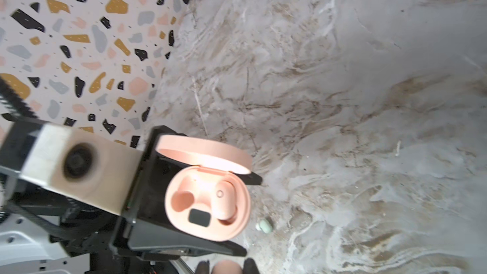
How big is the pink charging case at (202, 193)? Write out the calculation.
Physical size ≈ 5.8 cm
Edges: (202, 237), (204, 139)
Size in the image = √((204 - 202)² + (237 - 139)²) = 98 px
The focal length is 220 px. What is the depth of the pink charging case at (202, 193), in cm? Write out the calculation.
Depth = focal length × physical size / size in the image = 220 × 5.8 / 98 = 13.0 cm
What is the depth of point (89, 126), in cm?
65.1
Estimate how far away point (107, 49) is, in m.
0.635
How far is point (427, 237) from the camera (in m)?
0.239
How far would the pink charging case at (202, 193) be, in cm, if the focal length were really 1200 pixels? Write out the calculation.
Depth = focal length × physical size / size in the image = 1200 × 5.8 / 98 = 71.0 cm
